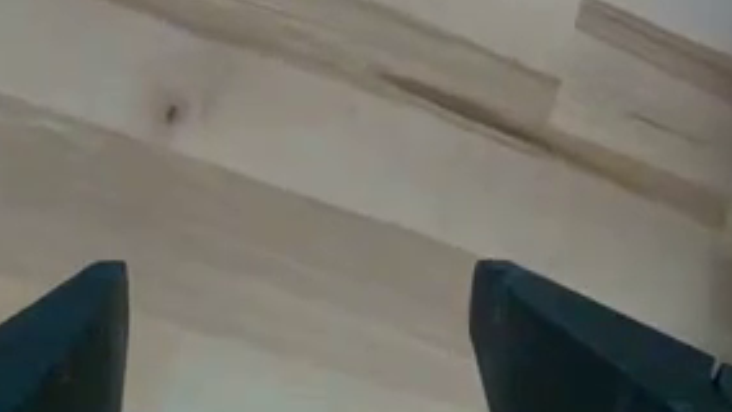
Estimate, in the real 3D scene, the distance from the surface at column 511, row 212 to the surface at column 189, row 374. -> The surface at column 511, row 212 and the surface at column 189, row 374 sit about 10.8 centimetres from each other.
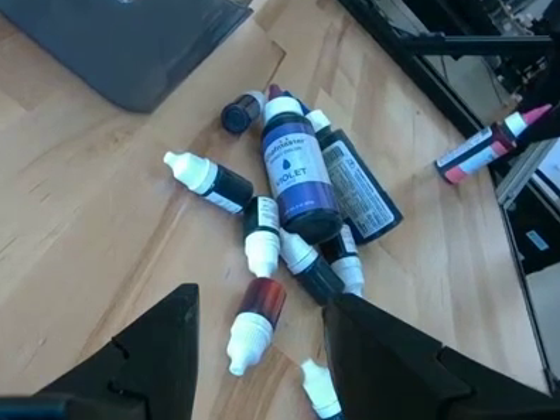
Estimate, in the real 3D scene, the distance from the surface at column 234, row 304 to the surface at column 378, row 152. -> The surface at column 234, row 304 and the surface at column 378, row 152 sit about 26.7 centimetres from each other.
